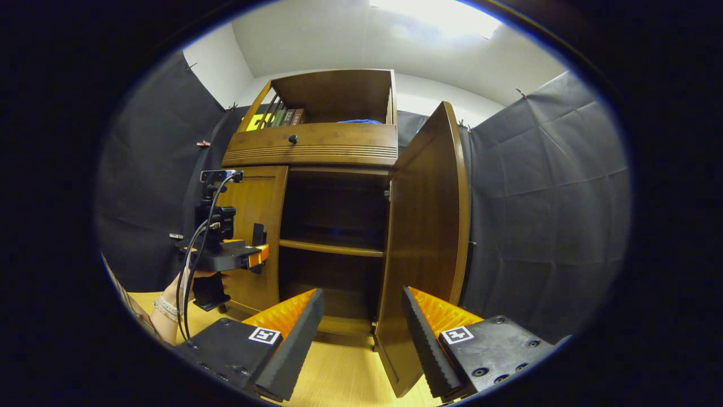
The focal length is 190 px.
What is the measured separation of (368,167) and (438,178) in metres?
0.286

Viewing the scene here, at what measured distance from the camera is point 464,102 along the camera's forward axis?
133.6cm

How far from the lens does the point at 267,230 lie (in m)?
0.431

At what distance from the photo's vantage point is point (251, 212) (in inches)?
17.25

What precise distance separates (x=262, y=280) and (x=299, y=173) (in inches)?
14.35

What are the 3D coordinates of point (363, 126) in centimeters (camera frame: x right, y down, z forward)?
(0.3, -26.4, 46.9)

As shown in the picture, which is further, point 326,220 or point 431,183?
point 326,220

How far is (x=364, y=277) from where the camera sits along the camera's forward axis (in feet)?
2.473

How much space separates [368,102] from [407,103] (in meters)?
0.682

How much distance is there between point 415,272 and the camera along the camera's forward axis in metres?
0.225

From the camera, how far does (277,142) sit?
46.8cm

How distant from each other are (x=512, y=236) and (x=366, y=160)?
84.8 centimetres

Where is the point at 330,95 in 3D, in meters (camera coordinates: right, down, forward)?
(-0.162, -0.649, 0.744)

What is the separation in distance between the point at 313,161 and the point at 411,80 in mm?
1762

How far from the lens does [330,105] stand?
830 millimetres

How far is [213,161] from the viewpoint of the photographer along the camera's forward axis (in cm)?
84.8

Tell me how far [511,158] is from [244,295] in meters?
1.385

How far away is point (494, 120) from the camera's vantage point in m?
0.823

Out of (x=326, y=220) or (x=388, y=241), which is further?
(x=326, y=220)

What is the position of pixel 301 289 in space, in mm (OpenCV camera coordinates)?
(-277, 424, 718)

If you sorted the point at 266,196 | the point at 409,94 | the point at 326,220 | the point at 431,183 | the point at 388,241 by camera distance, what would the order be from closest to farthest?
the point at 431,183 < the point at 388,241 < the point at 266,196 < the point at 326,220 < the point at 409,94

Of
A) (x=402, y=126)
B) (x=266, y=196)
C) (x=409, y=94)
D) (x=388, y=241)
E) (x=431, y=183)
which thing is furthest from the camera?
(x=409, y=94)

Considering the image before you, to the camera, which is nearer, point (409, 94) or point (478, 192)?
point (478, 192)
